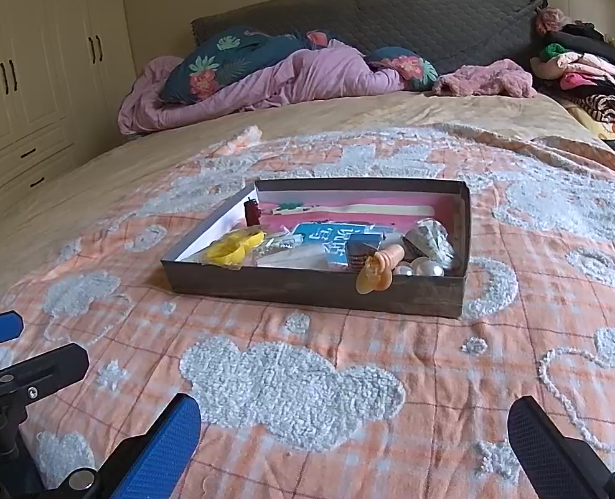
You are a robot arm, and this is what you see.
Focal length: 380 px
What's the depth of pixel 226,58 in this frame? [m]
1.540 meters

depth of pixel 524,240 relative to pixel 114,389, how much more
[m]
0.083 meters

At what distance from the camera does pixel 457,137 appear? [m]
0.789 meters

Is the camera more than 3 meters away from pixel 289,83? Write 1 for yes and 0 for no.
0

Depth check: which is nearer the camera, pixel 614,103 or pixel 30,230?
pixel 30,230

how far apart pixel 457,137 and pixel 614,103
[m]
1.057 meters

